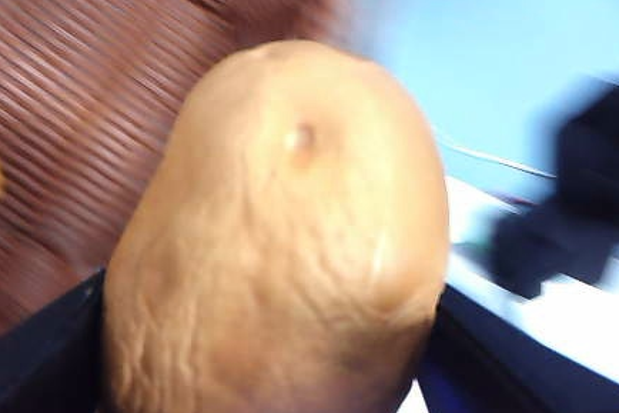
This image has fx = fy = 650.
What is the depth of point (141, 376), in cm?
10.0
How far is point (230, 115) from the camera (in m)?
0.100
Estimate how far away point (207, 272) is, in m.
0.096
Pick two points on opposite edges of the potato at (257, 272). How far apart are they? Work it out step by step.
Actual span ~ 5.5 cm
Edges: (109, 265), (442, 282)
Span in the image = sqrt((442 - 109)**2 + (282 - 265)**2) = 333 px
